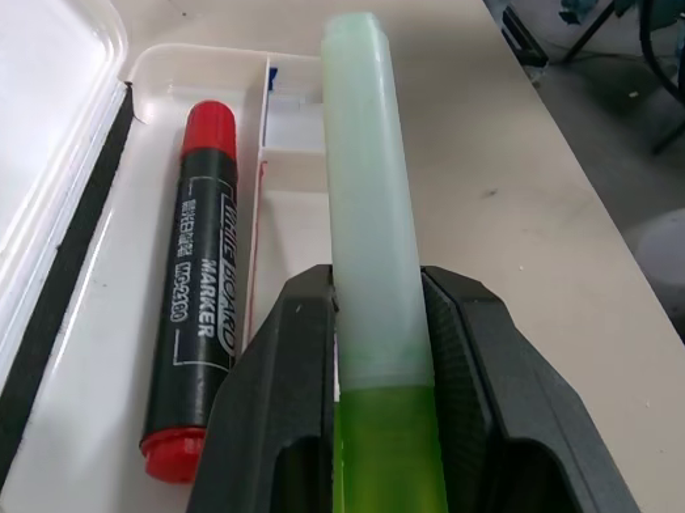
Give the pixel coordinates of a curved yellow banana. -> There isn't a curved yellow banana in this view.
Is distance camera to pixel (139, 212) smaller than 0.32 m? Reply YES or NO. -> YES.
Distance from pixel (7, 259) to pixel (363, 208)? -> 0.089 m.
